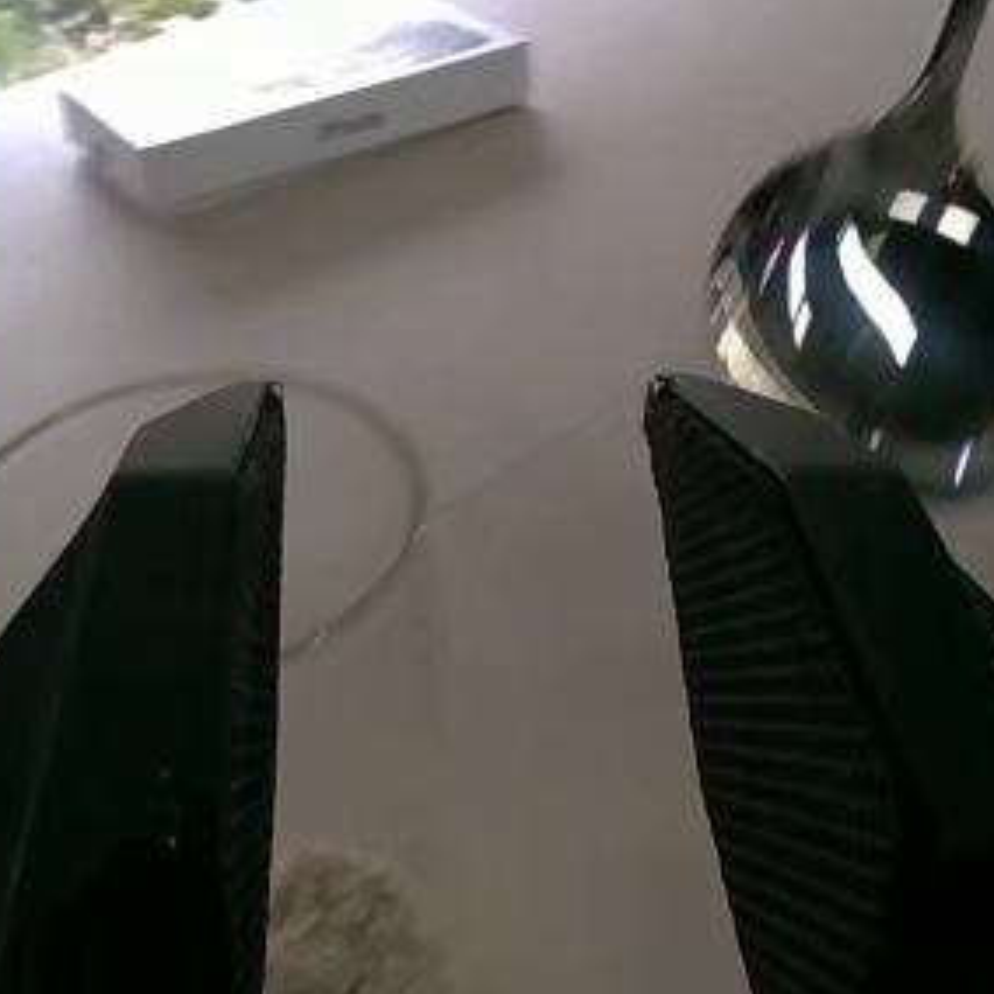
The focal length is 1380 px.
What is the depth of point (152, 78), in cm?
56.1
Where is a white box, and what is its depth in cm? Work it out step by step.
Location: (295, 96)
Edges: (80, 155), (493, 21)
Apparent size = √((493 − 80)² + (155 − 21)²) = 434 px
Actual size ≈ 18.2 cm
Distance = focal length × actual size / apparent size = 1380 × 18.2 / 434 = 57.9 cm
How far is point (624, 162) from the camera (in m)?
0.522
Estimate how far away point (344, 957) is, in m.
0.231
